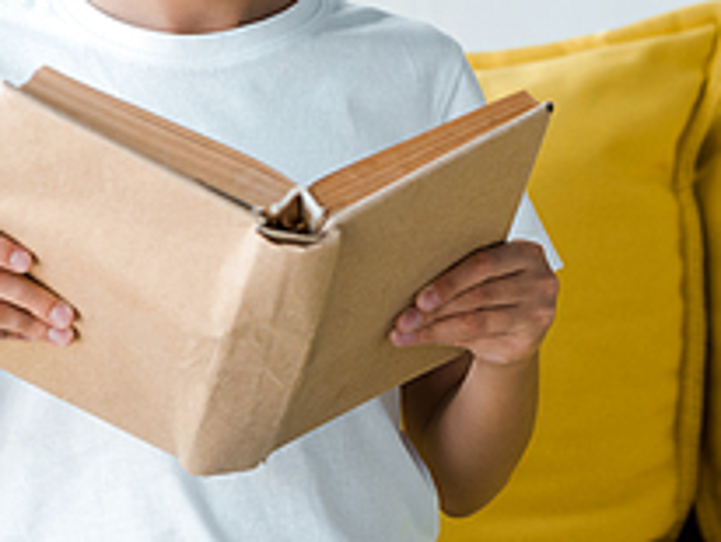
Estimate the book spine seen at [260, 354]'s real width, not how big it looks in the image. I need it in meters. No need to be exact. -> 0.04m
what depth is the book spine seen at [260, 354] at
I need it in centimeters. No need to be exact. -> 75cm
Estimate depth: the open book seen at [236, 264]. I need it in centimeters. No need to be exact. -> 70cm
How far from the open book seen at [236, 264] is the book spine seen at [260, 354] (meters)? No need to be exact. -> 0.06m
